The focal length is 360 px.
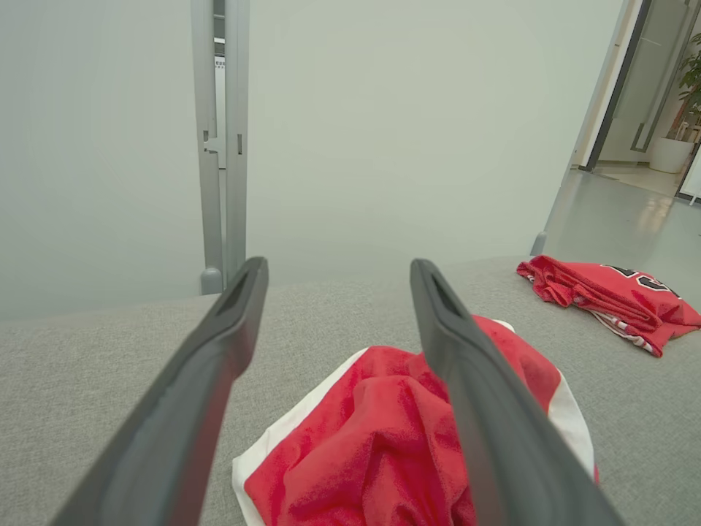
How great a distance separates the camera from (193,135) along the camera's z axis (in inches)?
22.62

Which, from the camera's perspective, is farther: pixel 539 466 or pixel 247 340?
pixel 247 340

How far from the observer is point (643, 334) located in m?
0.407

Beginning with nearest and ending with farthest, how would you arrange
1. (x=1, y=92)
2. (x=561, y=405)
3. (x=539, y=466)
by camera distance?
1. (x=539, y=466)
2. (x=561, y=405)
3. (x=1, y=92)

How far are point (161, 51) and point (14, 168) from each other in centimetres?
28.3

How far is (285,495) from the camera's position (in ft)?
0.600

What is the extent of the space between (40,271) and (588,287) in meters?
0.827

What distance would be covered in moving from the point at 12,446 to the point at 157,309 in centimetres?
17.3

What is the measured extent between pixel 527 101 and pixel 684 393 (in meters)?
0.731

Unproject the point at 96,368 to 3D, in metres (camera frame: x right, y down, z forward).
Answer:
(-0.205, 0.086, 0.273)

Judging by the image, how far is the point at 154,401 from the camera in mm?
61

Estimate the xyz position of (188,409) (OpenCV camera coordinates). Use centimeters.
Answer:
(-2.9, 2.6, 6.2)

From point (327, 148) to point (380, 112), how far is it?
0.425ft

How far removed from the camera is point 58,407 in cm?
23.5

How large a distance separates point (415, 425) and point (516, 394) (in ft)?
0.451

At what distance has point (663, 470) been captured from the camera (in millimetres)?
270

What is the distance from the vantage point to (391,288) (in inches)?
18.14

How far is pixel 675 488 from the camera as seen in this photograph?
258 mm

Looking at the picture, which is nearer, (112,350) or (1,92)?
(112,350)

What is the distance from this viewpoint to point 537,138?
93.3cm

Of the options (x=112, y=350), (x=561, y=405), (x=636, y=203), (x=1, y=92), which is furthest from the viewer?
(x=636, y=203)

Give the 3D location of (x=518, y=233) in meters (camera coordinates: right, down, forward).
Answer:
(0.496, -0.088, 1.077)

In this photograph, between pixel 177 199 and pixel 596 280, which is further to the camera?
pixel 177 199
